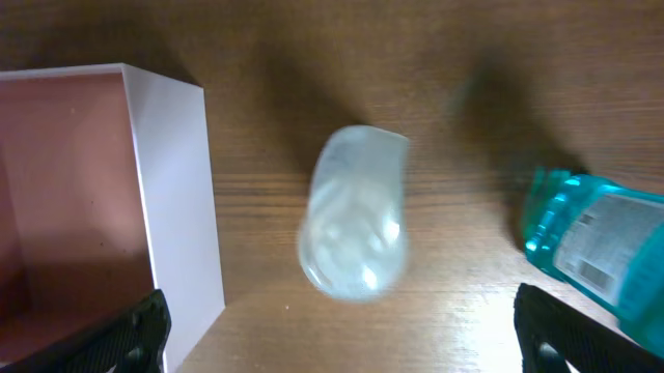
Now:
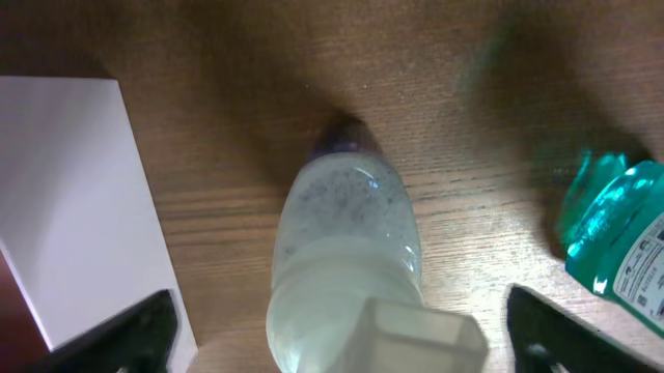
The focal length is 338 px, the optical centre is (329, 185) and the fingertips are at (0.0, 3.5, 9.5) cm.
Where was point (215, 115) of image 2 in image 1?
[267, 119]
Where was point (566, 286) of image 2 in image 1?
[530, 275]
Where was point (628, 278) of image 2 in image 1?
[563, 254]
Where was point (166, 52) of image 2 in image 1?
[240, 72]
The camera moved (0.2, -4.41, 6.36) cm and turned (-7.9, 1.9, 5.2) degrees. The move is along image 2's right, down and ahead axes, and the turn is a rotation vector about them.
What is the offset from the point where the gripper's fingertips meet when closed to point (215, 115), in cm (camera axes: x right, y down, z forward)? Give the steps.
Same point in image 1: (267, 119)
Lens distortion: small
With the camera's turn undone = (267, 119) rotated by (7.9, -1.9, -5.2) degrees = (245, 75)
Parallax in y = 75 - 115 = -40 px
Pixels from centre = 75 - 185 = -110 px
Depth = (focal length * move down - pixels from centre * move ahead) / parallax = (338 * (-4.41) - (-110) * 6.36) / (-40) = (-1490.58 - (-699.6)) / (-40) = -790.98 / (-40) = 19.8 cm
Right of the camera = (x - centre x) * depth / focal length = (215 - 329) * 19.8 / 338 = -6.7 cm
Down from the camera = (y - centre y) * depth / focal length = (115 - 185) * 19.8 / 338 = -4.1 cm
Offset = (right, down, depth) - fingertips = (-6.7, -4.1, 19.8) - (0.0, 3.5, 9.5) = (-6.7, -7.6, 10.3) cm
Is that point where the fingertips would close? no
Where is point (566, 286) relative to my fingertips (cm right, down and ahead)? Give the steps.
Same point in image 1: (530, 275)
Lens distortion: small
With the camera's turn undone = (530, 275) rotated by (7.9, -1.9, -5.2) degrees = (516, 208)
Parallax in y = 208 - 286 = -78 px
Pixels from centre = 208 - 185 = 23 px
Depth = (focal length * move down - pixels from centre * move ahead) / parallax = (338 * (-4.41) - 23 * 6.36) / (-78) = (-1490.58 - 146.28) / (-78) = -1636.86 / (-78) = 21.0 cm
Right of the camera: about 15.0 cm
Down from the camera: about 6.4 cm
Offset = (right, down, depth) - fingertips = (15.0, 6.4, 21.0) - (0.0, 3.5, 9.5) = (15.0, 2.9, 11.5) cm
Is that point where the fingertips would close? no
